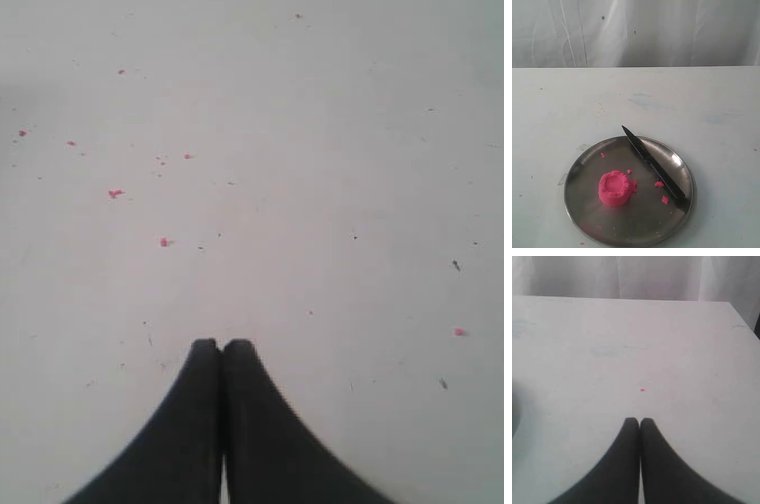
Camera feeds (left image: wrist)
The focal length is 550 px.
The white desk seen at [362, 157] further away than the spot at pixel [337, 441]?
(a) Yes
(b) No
a
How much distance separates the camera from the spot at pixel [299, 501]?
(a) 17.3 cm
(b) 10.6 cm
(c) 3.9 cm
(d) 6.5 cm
d
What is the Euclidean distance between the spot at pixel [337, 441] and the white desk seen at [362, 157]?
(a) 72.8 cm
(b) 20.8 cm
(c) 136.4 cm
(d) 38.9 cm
b
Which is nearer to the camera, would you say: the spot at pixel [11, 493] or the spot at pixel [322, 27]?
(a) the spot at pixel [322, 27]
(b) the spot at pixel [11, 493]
b
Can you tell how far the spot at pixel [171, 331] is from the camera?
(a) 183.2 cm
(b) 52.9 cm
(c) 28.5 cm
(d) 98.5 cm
c
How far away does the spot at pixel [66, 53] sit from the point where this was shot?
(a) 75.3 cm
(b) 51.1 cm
b
